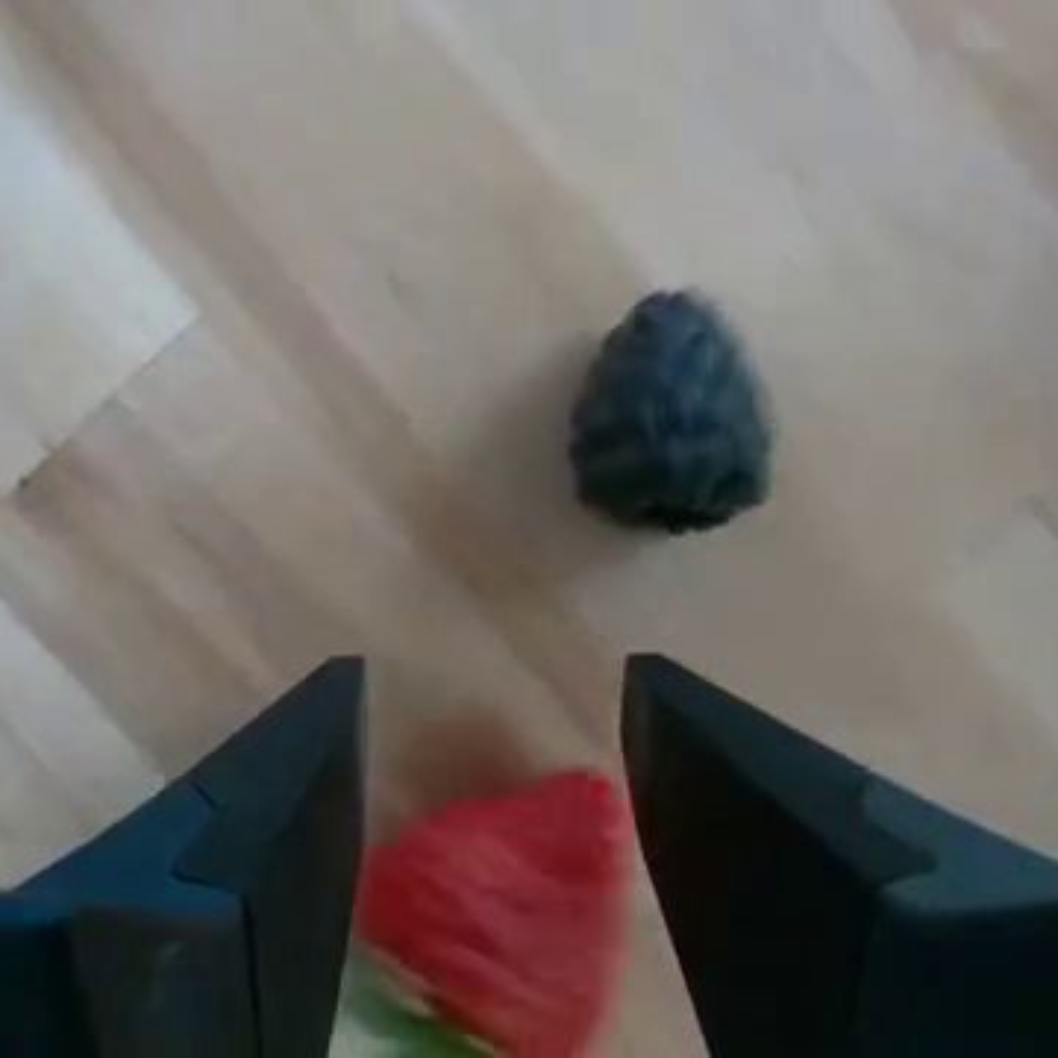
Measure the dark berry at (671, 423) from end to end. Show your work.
Real size ≈ 2.7 cm
Opposite edges: (666, 530), (678, 292)
Size in pixels = √((678 − 666)² + (530 − 292)²) = 238 px
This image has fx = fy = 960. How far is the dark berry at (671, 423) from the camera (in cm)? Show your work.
Depth = focal length × real size / size in pixels = 960 × 2.7 / 238 = 10.9 cm
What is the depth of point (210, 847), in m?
0.063
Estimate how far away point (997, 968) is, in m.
0.048
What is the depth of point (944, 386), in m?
0.124
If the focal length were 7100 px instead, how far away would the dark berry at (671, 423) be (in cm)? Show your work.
Depth = focal length × real size / size in pixels = 7100 × 2.7 / 238 = 80.5 cm
